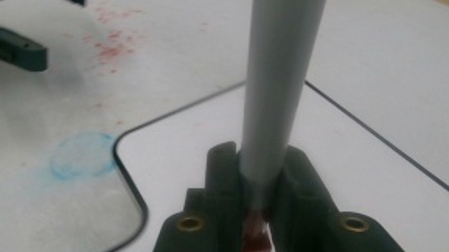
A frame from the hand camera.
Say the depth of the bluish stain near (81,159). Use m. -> The depth is 0.230 metres.
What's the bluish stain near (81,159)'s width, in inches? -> Close to 1.6 inches.
